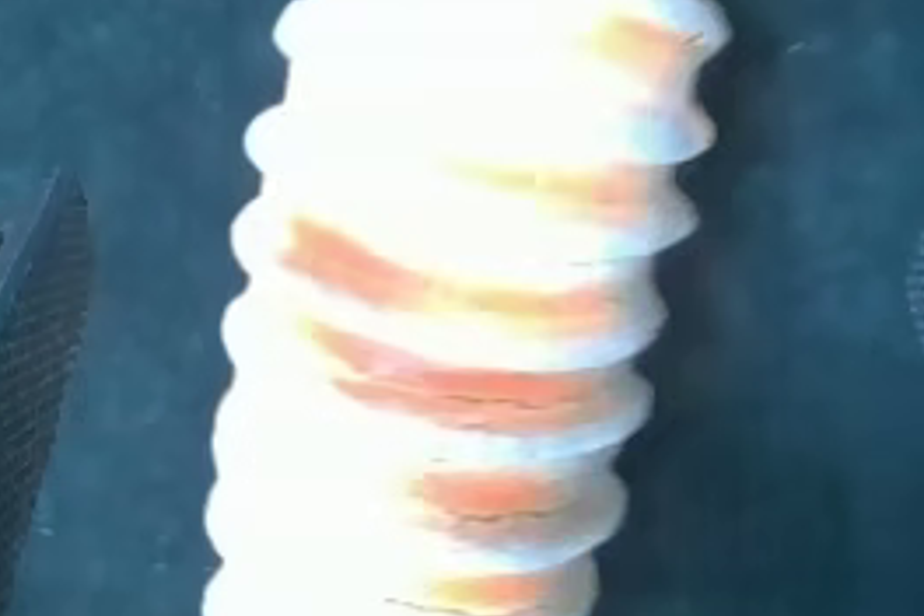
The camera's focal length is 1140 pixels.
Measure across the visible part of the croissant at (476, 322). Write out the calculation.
Real span: about 5.5 cm
Opposite edges: (243, 266), (631, 359)
Span in the image = sqrt((631 - 243)^2 + (359 - 266)^2) = 399 px
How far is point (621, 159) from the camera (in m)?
0.14
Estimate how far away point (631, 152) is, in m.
0.14
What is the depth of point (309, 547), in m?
0.17
